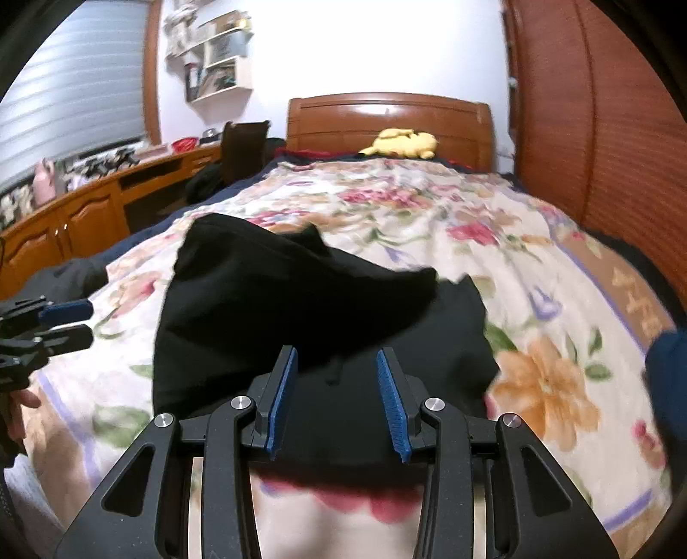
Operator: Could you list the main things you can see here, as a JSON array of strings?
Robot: ["bed", "floral bedspread", "black cloth item", "yellow plush toy", "wooden headboard", "wooden desk", "chair", "wall shelves", "window blind", "wooden wardrobe", "gripper jaws with blue pads"]
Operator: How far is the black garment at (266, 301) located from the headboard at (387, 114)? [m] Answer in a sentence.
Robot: A string stretched from the black garment at (266, 301) to the headboard at (387, 114) would measure 1.827 m.
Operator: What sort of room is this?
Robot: It looks like a bedroom with wooden furniture.
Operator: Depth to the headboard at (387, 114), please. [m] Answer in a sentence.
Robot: The headboard at (387, 114) has a depth from the camera of 1.514 m.
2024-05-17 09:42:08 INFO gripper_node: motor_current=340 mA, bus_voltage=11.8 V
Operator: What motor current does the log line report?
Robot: 340 mA
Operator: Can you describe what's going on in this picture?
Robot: A gripper with two blue-padded jaws faces a piece of black fabric lying loosely on a bed with a floral cover. Another gripper with blue pads reaches in from the left, with part of a hand visible near it. Behind them are a wooden headboard with a yellow plush toy, a cluttered desk by the window and some wall shelves.
